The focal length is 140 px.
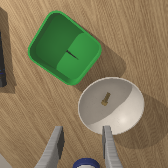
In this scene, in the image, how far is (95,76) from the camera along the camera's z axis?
1.086 ft

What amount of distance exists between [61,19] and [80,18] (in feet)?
0.132

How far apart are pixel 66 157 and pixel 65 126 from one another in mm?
115

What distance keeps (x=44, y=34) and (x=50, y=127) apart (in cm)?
24.8

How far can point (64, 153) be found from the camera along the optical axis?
1.393ft

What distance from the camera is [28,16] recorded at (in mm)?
292

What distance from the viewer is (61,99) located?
0.358 m

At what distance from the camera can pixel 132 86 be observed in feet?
0.966

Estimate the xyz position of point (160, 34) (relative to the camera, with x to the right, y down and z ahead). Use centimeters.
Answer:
(17.0, -10.9, 28.8)

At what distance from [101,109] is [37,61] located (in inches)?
7.69

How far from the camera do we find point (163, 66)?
0.312m

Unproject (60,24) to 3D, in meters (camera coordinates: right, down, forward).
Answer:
(-0.049, -0.125, 0.291)

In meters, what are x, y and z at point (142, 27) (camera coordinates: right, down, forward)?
(0.127, -0.124, 0.285)

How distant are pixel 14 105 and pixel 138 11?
14.70 inches

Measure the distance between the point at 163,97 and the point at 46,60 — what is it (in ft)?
1.013

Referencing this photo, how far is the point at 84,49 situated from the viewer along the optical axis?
0.306 m

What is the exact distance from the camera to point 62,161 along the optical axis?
43.7 centimetres

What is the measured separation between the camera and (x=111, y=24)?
28.7cm
